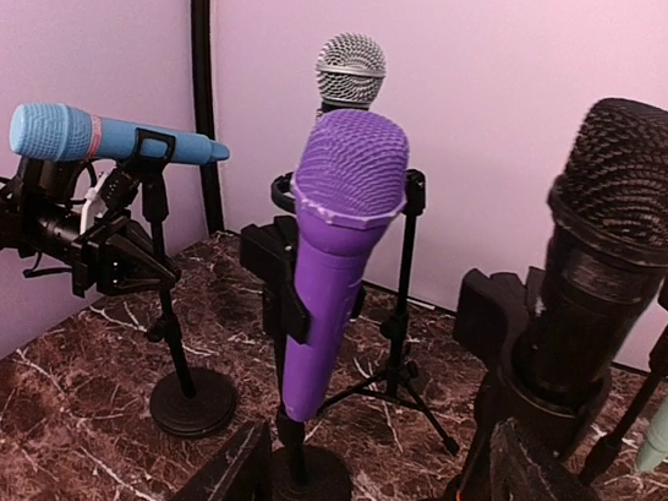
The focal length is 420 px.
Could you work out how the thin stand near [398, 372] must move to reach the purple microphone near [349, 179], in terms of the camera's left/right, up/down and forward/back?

0.033 m left, then 0.188 m up, then 0.322 m back

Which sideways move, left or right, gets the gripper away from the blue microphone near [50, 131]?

right

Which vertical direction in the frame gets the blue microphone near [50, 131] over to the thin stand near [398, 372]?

down

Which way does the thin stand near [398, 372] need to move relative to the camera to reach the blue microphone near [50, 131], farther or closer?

closer

